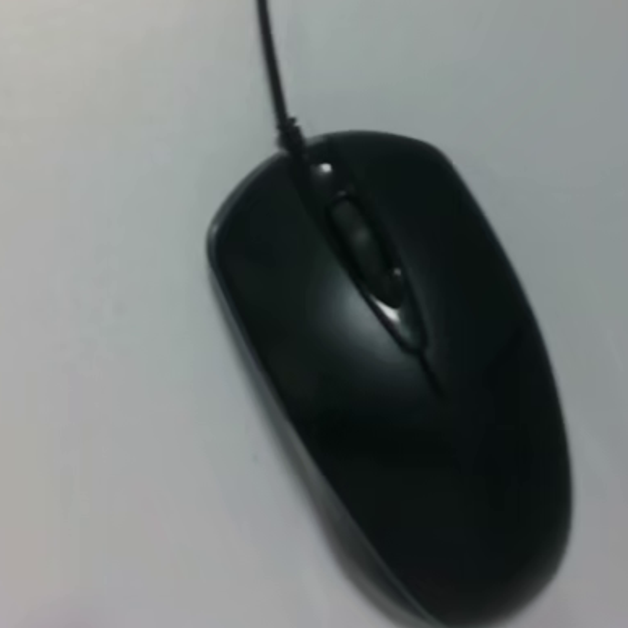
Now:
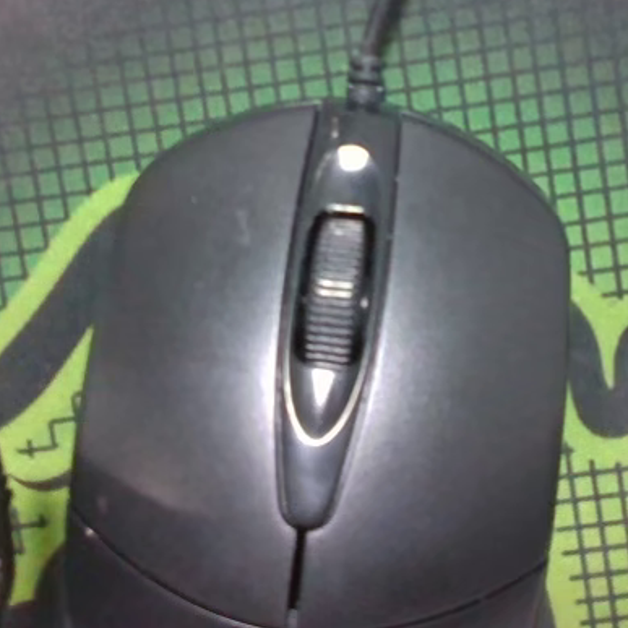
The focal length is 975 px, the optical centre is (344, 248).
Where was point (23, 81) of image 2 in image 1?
out of view
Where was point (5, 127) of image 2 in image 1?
out of view
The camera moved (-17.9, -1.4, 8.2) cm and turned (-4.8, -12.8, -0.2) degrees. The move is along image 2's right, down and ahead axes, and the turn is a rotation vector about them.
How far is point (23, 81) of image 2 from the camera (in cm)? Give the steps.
Same point in image 1: out of view, so can't triangulate
Depth by eye ≈ 13.7 cm
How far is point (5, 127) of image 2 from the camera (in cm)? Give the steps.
Same point in image 1: out of view, so can't triangulate
Depth by eye ≈ 13.8 cm
